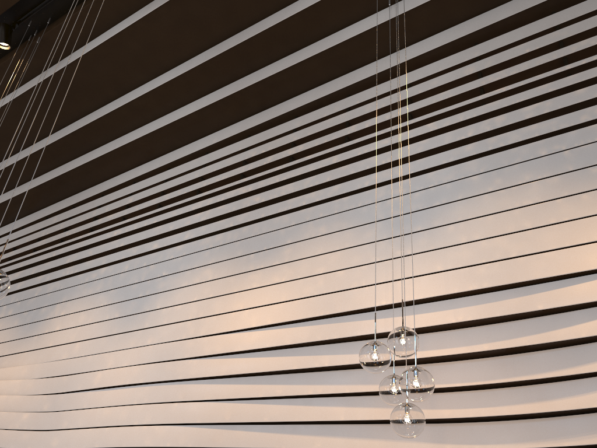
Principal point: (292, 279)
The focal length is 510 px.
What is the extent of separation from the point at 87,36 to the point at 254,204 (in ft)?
8.82

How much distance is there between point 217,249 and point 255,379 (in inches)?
53.8

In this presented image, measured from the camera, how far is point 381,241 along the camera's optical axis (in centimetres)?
381

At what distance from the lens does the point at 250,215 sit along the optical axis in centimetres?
473

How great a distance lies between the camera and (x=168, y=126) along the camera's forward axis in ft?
18.9

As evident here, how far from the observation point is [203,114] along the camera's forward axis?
218 inches

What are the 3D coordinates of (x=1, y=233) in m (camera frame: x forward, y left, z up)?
(7.86, 4.45, 0.71)

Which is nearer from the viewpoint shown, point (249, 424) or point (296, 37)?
point (249, 424)

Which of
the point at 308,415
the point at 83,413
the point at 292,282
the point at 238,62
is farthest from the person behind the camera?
the point at 238,62

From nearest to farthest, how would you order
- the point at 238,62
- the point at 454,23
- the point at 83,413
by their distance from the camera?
the point at 454,23
the point at 83,413
the point at 238,62

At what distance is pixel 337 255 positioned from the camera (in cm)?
397

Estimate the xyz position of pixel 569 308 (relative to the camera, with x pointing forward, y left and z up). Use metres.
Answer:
(3.00, -1.62, -0.17)

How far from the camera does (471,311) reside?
3256 mm

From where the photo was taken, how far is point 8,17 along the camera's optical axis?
17.9 ft

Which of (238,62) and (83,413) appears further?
(238,62)

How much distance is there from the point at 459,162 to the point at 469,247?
0.77 m

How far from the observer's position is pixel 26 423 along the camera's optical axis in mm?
5020

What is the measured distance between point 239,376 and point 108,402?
1.38 meters

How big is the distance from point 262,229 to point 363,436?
198 centimetres

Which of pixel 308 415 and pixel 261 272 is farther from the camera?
pixel 261 272

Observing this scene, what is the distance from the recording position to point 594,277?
294cm

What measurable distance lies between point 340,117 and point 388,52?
714 millimetres

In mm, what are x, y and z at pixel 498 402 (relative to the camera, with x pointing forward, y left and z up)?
(3175, -1274, -757)
